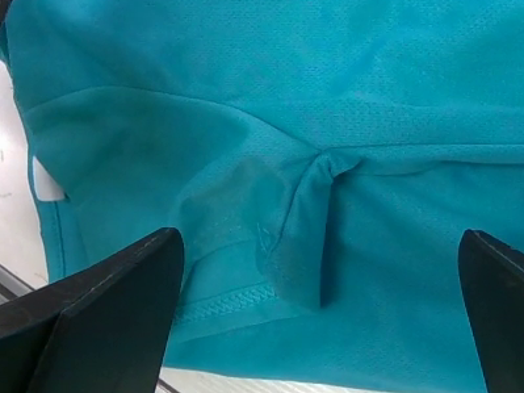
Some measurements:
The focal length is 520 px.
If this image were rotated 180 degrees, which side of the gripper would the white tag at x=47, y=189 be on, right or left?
Right
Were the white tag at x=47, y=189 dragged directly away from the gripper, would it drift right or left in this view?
Left
